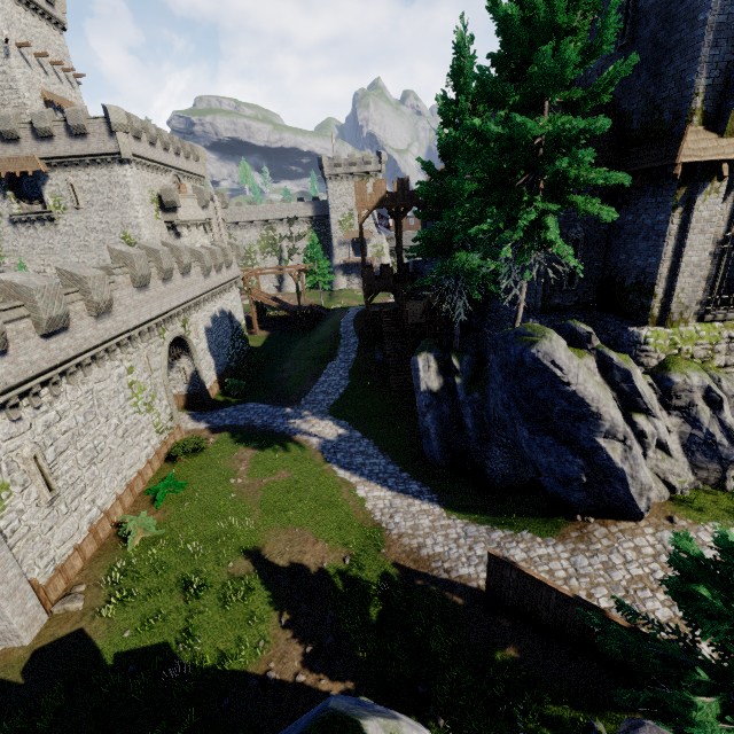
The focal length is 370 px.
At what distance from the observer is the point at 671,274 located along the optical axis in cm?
1351

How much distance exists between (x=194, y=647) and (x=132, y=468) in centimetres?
1140

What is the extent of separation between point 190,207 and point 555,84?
4115cm

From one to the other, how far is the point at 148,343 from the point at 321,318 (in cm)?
2860

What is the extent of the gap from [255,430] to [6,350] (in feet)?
47.2

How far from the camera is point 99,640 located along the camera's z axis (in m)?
12.6

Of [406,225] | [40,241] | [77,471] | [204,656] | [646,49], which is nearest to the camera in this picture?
[204,656]

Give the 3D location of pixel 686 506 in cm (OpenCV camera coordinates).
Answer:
(1104, 481, 1268)

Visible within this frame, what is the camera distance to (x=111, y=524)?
17469 mm

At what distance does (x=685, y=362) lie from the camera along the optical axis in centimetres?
1326

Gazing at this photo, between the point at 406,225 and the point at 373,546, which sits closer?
the point at 373,546

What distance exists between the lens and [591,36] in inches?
626

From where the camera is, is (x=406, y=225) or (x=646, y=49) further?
(x=406, y=225)

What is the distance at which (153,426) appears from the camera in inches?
866

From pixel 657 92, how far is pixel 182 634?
25.0 metres

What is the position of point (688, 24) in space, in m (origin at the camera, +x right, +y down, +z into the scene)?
(10.11, -10.76, 11.53)

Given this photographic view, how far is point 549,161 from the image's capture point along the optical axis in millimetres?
10523

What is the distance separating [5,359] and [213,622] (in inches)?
458

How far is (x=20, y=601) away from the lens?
490 inches

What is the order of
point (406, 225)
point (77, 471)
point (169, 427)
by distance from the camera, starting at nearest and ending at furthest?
point (77, 471)
point (169, 427)
point (406, 225)

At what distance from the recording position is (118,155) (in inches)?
1335

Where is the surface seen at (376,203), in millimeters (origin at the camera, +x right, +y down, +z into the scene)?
(930, -15586, 35000)

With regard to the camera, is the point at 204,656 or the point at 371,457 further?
the point at 371,457
